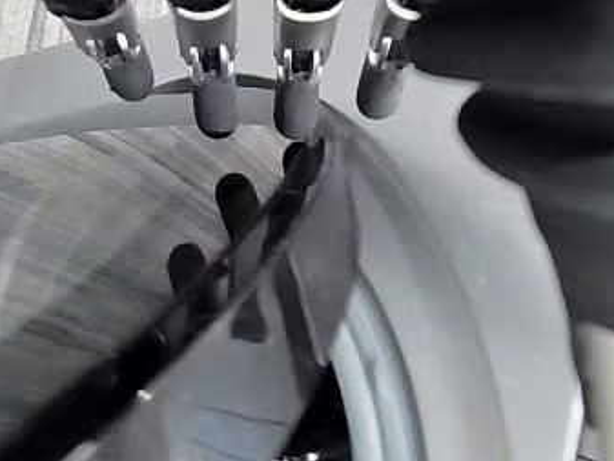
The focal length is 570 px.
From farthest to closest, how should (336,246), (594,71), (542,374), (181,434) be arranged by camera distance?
1. (542,374)
2. (336,246)
3. (181,434)
4. (594,71)

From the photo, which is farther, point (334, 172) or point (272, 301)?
point (334, 172)

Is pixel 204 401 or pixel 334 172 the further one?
pixel 334 172

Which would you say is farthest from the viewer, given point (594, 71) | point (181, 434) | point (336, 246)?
point (336, 246)

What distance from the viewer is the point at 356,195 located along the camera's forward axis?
244mm

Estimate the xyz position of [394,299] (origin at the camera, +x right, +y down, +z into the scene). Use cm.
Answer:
(3.4, 2.7, 22.7)

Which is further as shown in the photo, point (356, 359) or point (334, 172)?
point (356, 359)

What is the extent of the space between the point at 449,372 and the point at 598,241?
0.507 ft

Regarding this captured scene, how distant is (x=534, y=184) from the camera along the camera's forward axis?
0.224ft

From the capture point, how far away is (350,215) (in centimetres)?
15.2

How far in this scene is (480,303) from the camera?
207mm

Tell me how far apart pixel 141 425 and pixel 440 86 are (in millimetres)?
184

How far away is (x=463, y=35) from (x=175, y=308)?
0.216 ft

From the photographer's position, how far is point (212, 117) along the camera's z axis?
0.177 metres

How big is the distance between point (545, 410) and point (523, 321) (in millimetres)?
28

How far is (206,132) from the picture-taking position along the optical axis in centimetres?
18.5

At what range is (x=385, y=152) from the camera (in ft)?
0.777

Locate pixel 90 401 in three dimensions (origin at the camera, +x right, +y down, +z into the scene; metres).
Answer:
(-0.031, 0.024, 0.081)

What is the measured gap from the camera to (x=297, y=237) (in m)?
0.119

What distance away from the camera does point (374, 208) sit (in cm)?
23.7

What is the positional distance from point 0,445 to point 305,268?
0.204 ft

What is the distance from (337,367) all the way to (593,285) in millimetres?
180

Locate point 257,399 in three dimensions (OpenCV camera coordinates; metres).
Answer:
(-0.009, 0.030, 0.104)
